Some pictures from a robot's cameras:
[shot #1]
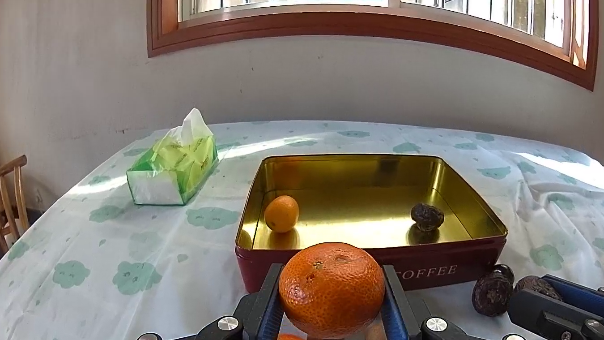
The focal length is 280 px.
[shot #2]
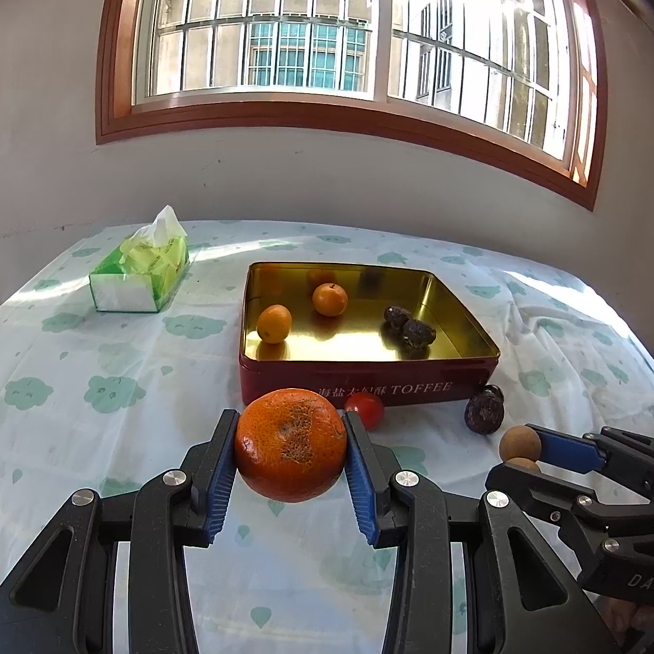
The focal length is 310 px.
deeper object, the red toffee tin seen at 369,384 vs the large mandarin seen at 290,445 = red toffee tin
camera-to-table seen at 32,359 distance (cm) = 26.5
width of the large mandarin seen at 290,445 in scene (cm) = 3.8
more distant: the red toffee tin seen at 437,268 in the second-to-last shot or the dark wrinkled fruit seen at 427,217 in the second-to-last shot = dark wrinkled fruit
